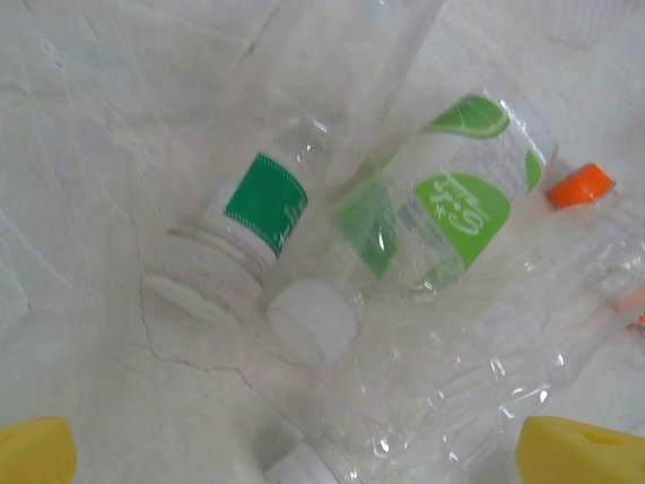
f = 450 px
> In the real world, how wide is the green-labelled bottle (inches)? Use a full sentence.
Side to side, the width of the green-labelled bottle is about 2.1 inches.
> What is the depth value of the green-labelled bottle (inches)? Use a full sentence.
The green-labelled bottle is at a depth of 6.9 inches.
